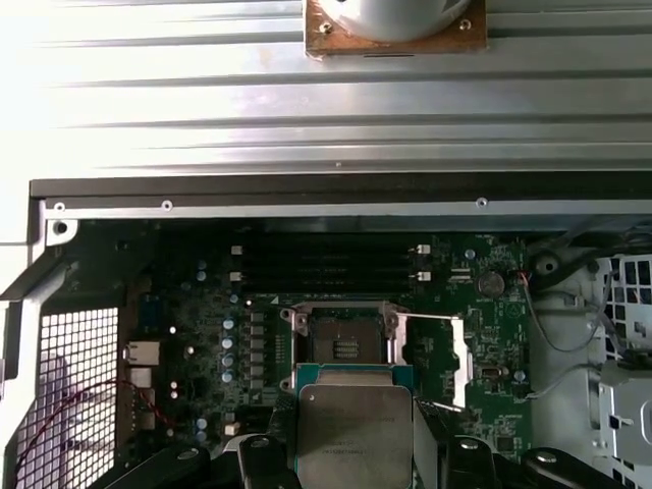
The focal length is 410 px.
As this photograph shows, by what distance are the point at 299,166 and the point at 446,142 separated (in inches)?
5.13

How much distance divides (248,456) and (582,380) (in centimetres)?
32.4

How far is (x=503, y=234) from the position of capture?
320mm

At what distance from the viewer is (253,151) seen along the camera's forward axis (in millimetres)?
357

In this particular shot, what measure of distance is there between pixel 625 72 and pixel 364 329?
31.6 centimetres

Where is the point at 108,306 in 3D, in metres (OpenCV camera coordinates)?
(-0.149, 0.039, 0.276)

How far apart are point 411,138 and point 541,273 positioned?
0.157 meters

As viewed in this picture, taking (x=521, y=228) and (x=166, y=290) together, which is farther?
(x=166, y=290)

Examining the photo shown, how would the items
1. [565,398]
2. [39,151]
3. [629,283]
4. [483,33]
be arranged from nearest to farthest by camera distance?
[629,283] → [565,398] → [483,33] → [39,151]

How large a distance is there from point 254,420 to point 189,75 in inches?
11.92

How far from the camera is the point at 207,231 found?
12.69 inches

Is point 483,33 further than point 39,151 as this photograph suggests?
No

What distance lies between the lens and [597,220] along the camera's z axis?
0.754 feet

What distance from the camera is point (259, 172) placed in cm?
35.5

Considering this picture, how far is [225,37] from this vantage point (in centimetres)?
36.5

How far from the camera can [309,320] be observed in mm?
318

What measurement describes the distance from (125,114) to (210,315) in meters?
0.202

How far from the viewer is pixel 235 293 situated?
0.320m

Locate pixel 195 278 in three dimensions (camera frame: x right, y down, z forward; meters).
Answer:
(-0.105, 0.023, 0.327)

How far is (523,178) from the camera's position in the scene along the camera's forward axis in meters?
0.171

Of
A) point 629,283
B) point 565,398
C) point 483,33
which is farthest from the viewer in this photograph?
point 483,33

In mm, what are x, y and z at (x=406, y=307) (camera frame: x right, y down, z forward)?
(65, 45, 319)

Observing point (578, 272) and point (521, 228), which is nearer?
point (521, 228)
